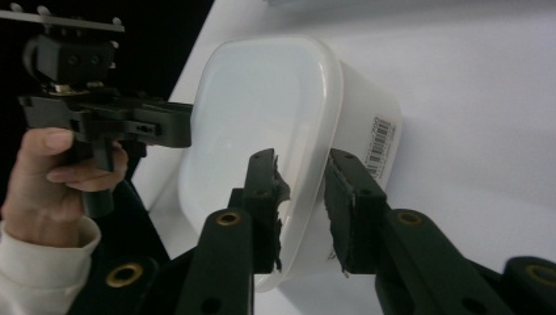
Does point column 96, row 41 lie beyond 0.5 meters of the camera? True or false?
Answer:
false
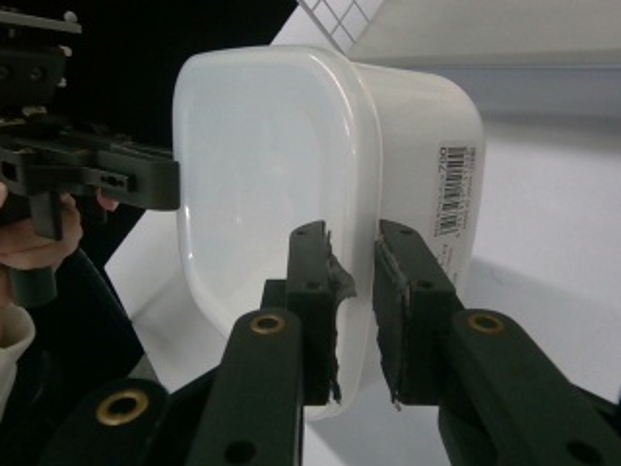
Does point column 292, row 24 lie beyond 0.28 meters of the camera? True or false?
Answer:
true
